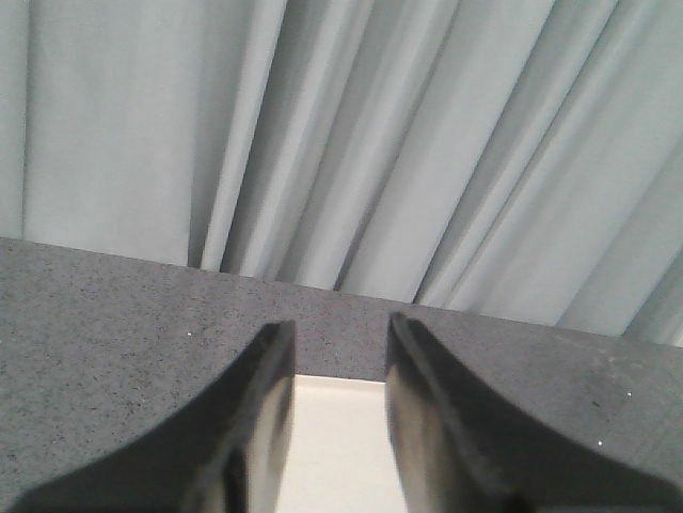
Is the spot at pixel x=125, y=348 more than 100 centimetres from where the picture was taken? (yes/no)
no
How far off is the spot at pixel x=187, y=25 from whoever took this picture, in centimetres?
55.1 centimetres
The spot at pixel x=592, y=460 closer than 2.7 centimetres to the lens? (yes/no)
no
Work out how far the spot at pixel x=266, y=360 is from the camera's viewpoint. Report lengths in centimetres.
9.5 centimetres
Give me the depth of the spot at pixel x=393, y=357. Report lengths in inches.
4.3 inches
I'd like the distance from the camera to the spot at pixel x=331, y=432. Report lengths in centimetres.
51.1 centimetres
